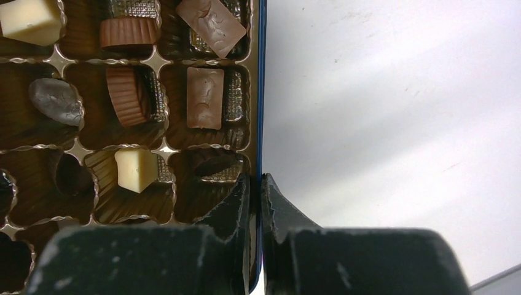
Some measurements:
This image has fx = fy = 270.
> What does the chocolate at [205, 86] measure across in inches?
Side to side, the width of the chocolate at [205, 86] is about 0.8 inches.
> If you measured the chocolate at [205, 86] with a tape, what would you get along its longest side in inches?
Measured along its longest side, the chocolate at [205, 86] is about 1.4 inches.
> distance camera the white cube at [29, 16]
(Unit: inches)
Measured from the camera, the white cube at [29, 16] is 5.2 inches away.
